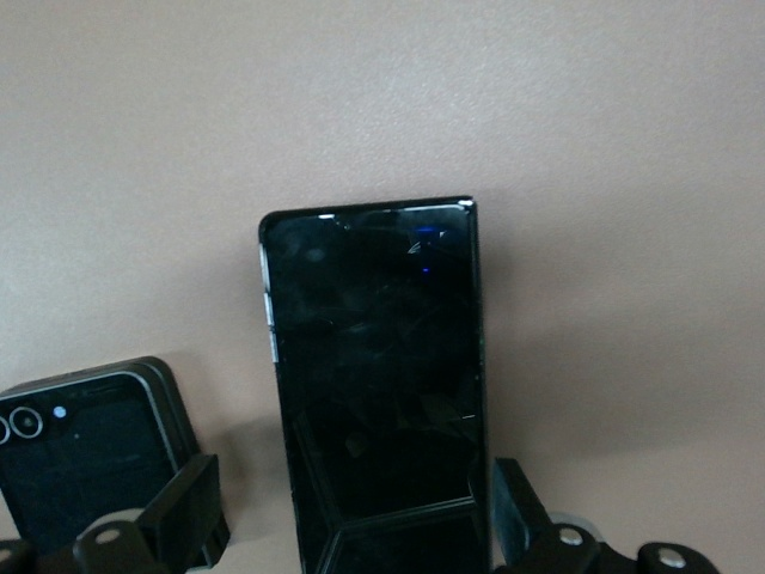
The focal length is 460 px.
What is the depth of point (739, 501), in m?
0.17
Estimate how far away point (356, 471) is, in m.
0.16
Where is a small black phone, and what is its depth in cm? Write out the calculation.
Pixel: (93, 439)
Edges: (62, 376), (120, 512)
Size in the image = sqrt((120 - 62)^2 + (512 - 376)^2) = 148 px
Actual size ≈ 5.5 cm
Distance from the camera = focal length * actual size / size in the image = 460 * 5.5 / 148 = 17.1 cm
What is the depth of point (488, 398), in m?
0.17
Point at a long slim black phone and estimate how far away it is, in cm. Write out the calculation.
Pixel: (373, 286)
Edges: (280, 394), (483, 384)
Size in the image = sqrt((483 - 280)^2 + (394 - 384)^2) = 203 px
Actual size ≈ 6.7 cm
Distance from the camera = focal length * actual size / size in the image = 460 * 6.7 / 203 = 15.2 cm
